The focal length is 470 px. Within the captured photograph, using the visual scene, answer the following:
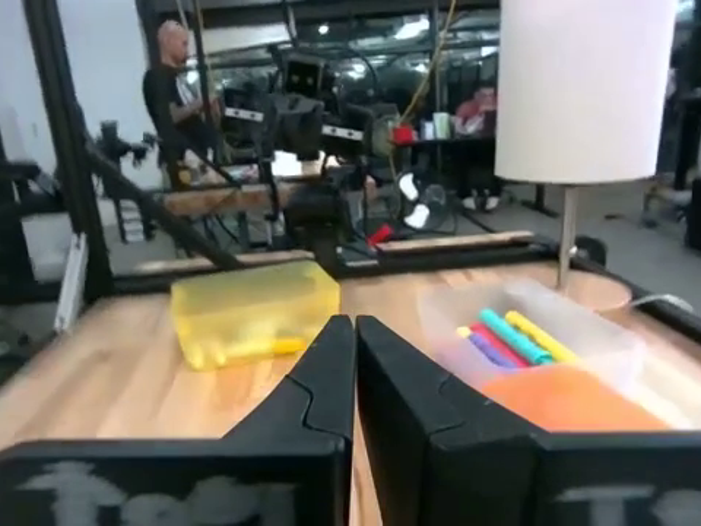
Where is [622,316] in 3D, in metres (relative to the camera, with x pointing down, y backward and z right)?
(0.058, -0.537, 0.295)

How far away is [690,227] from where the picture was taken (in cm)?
341.6

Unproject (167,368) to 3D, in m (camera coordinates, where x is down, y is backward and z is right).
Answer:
(0.117, -0.511, -0.203)

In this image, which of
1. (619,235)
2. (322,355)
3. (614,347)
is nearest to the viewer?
(322,355)

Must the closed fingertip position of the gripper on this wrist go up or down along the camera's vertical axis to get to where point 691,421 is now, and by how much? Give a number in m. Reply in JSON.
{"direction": "down", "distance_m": 0.107}

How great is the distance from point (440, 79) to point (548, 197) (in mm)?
1616

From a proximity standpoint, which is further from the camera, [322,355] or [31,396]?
[31,396]

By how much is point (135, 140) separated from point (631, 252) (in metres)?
3.33

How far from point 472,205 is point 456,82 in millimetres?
1216

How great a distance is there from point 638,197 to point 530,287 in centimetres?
526.9

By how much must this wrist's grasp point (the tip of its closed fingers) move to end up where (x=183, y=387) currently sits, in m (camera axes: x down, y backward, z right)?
(0.109, -0.360, -0.172)

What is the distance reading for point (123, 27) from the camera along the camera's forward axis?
3.36 meters

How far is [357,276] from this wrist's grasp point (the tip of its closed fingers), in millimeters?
652

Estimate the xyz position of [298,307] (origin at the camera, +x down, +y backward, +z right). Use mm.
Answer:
(48, -512, -57)

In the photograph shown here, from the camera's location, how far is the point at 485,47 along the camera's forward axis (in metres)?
4.58

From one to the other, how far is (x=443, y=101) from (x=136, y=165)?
350.9cm

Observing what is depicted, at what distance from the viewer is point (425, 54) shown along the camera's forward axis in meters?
4.76

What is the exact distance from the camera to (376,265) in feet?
2.50

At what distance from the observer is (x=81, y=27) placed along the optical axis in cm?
334.7

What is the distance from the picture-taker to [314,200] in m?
0.71

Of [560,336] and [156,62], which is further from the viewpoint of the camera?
[156,62]

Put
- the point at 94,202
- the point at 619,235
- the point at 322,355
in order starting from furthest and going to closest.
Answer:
the point at 619,235
the point at 94,202
the point at 322,355

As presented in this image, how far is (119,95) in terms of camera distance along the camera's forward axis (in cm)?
349.1

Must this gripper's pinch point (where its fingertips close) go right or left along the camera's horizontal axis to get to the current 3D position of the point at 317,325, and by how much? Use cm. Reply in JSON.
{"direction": "left", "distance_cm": 4.0}

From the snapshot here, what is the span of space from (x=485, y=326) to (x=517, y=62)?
0.27m

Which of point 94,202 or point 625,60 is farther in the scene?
point 94,202

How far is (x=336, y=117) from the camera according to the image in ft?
1.88
